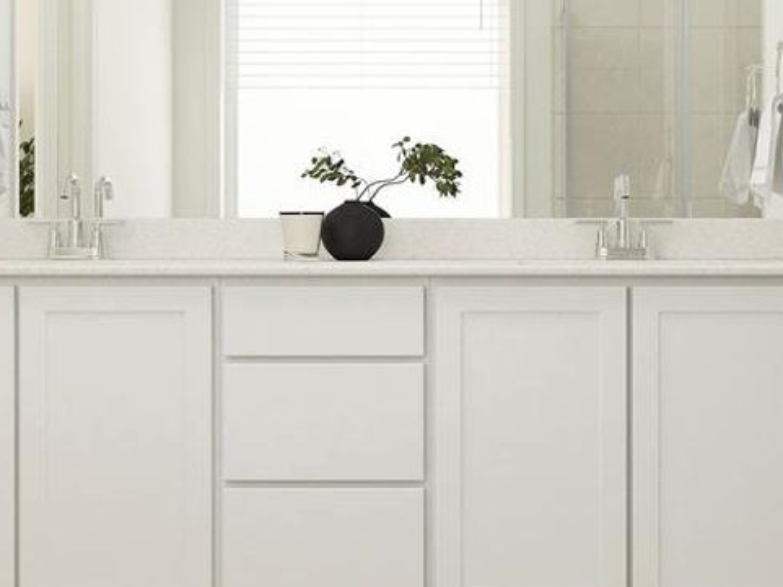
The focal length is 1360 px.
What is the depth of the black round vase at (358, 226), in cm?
310.5
